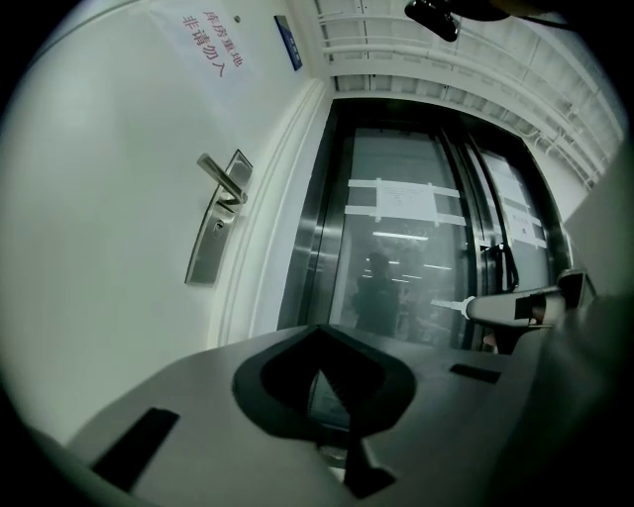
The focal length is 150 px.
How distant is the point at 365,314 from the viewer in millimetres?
603

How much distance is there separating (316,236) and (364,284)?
0.321m

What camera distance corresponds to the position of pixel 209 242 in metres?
0.277

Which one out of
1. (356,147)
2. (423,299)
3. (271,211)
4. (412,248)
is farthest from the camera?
(356,147)

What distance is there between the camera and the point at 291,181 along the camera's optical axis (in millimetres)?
493

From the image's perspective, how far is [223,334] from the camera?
30.0 centimetres

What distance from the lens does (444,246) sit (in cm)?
58.5

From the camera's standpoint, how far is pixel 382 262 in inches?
25.39

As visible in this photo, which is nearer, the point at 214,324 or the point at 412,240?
the point at 214,324

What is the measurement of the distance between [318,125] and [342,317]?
1044 millimetres

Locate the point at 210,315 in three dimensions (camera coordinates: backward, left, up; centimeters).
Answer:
(-29.4, 25.1, -15.1)

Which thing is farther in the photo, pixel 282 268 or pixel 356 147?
pixel 356 147

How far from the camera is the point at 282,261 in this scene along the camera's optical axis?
55.5 centimetres

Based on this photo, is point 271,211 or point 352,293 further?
point 352,293

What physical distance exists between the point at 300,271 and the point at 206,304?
14.80 inches

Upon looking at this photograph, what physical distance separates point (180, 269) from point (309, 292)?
50.4 cm

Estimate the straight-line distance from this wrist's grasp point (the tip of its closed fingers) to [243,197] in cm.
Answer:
29.7

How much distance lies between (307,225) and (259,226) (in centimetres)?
29.4

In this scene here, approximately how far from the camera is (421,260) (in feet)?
1.969

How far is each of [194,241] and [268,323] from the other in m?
0.375

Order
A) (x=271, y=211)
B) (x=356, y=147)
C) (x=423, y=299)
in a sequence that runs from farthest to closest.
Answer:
1. (x=356, y=147)
2. (x=423, y=299)
3. (x=271, y=211)

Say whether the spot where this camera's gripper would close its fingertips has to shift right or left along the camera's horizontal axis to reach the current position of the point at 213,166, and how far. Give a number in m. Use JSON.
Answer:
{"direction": "left", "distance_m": 0.181}

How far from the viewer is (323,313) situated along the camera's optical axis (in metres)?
0.636

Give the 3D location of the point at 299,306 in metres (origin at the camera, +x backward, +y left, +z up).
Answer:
(-0.582, 0.069, -0.222)

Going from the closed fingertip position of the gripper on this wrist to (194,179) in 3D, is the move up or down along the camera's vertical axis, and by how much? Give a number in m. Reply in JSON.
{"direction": "up", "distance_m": 0.196}

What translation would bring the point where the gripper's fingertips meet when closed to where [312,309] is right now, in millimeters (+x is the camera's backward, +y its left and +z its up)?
(-539, 26, -208)

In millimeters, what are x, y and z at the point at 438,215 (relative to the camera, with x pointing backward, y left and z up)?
(-629, -624, 188)
